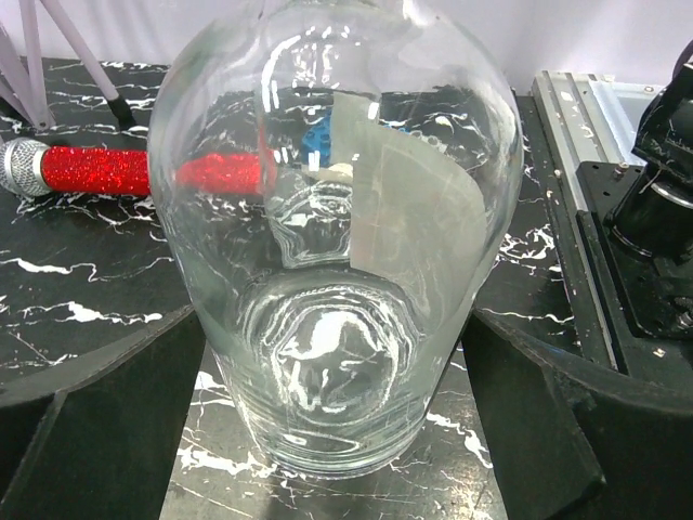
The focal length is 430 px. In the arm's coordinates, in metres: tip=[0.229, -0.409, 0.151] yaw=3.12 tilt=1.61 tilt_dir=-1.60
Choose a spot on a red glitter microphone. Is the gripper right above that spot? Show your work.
Red glitter microphone: pixel (35, 168)
Spot straight below the gripper: (334, 448)
Error right in the image ≈ -0.258 m
Error up in the image ≈ 0.214 m
Image right, in the arm's axes = (cos(yaw), sin(yaw)) = (cos(3.12), sin(3.12)) = (-1.000, 0.022)
Image up, in the arm's axes = (-sin(yaw), cos(yaw)) = (-0.022, -1.000)
Move = error right × image right + error up × image up = -0.258 × (-1.000, 0.022) + 0.214 × (-0.022, -1.000) = (0.253, -0.220) m
Target = tip + move = (0.229, -0.409) + (0.253, -0.220) = (0.482, -0.629) m
Length of the move = √(0.253² + (-0.220)²) = 0.335 m
Lined up (within 0.02 m)? 0.335 ≥ 0.02, so no
